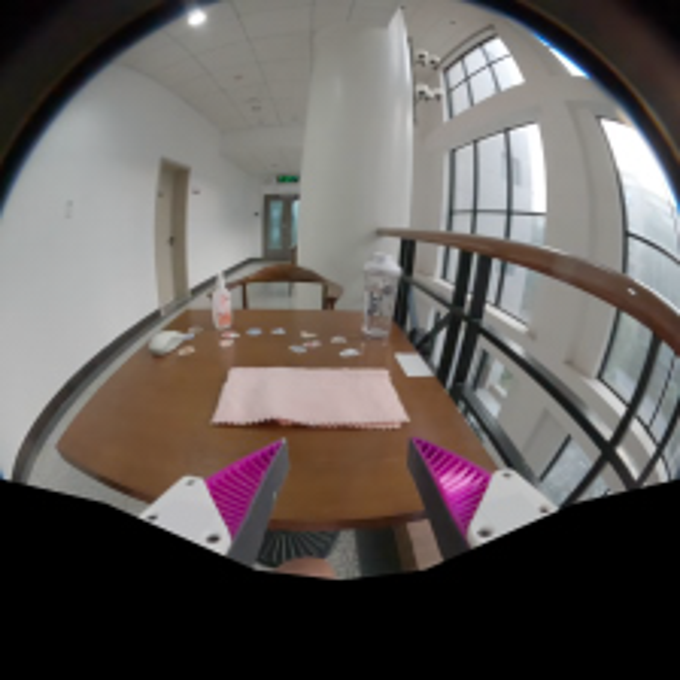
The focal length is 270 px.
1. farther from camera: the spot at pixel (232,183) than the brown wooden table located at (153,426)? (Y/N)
Y.
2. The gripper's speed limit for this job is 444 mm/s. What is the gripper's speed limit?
The gripper's speed limit is 444 mm/s.
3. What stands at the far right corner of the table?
It is a clear bottle with dark markings.
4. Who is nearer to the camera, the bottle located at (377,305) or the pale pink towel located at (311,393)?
The pale pink towel is closest.
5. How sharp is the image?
Somewhat blurry and low resolution
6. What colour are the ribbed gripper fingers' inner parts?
Bright magenta
